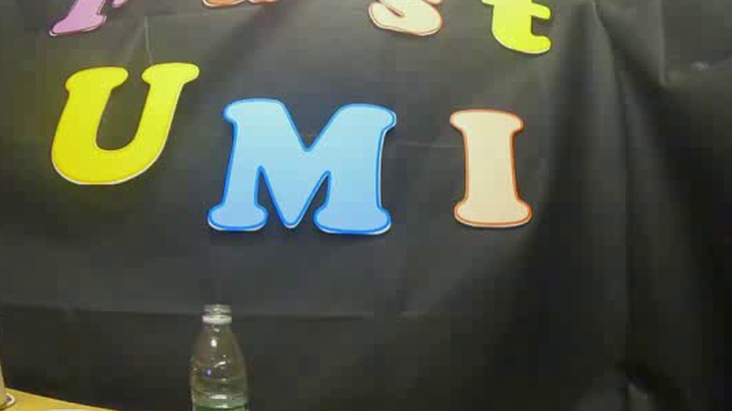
Farther one, the point at (417, 22) or the point at (292, 312)? Tell me briefly.
Looks like the point at (417, 22).
Distance from camera: which is greater, the point at (150, 383) or the point at (273, 86)? Tell me briefly.
The point at (273, 86), I'd say.
Depth to the point at (383, 79), please. Give it in cm. A rough figure will do. Tell me briefly.
I'd say 94 centimeters.
If I'm looking through this camera, how far away is the point at (206, 288) in cm? A rough figure will do. Tell me briefly.
It's roughly 79 centimeters from the lens.
